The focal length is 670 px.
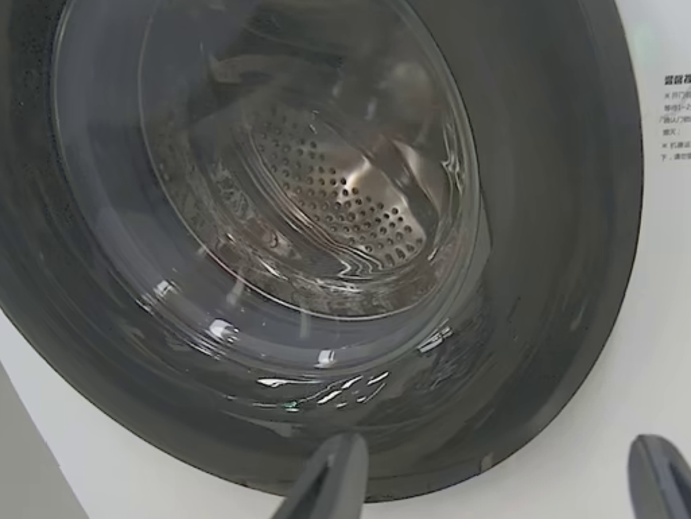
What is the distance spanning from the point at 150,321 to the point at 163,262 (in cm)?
4.4

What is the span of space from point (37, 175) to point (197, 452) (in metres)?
0.222

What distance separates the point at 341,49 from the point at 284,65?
4.4 cm

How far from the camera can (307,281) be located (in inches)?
20.26

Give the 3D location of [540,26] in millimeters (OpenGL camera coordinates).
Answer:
(92, 110, -318)

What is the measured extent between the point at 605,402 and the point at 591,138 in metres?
0.191

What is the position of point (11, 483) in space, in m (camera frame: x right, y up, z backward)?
(-0.457, -0.312, -0.986)

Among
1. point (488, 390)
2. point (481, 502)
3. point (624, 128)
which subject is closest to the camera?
point (624, 128)

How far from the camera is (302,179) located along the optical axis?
487 millimetres

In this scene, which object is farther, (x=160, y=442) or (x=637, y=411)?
(x=160, y=442)

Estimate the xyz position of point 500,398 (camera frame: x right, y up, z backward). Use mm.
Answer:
(96, -87, -405)

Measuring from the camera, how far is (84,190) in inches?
19.66

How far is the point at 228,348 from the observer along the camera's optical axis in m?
0.511

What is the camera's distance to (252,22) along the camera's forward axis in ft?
1.419

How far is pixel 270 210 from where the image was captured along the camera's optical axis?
50.7 centimetres

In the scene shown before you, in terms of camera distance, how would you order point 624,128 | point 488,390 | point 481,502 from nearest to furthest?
point 624,128, point 488,390, point 481,502

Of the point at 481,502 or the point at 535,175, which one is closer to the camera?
the point at 535,175

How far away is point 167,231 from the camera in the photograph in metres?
0.517

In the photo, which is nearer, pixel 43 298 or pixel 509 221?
pixel 509 221

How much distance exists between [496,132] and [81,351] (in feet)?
1.146

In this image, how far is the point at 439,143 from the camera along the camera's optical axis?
0.415 m

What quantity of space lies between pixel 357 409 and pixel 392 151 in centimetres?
17.5

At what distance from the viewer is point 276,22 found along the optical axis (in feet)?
1.396
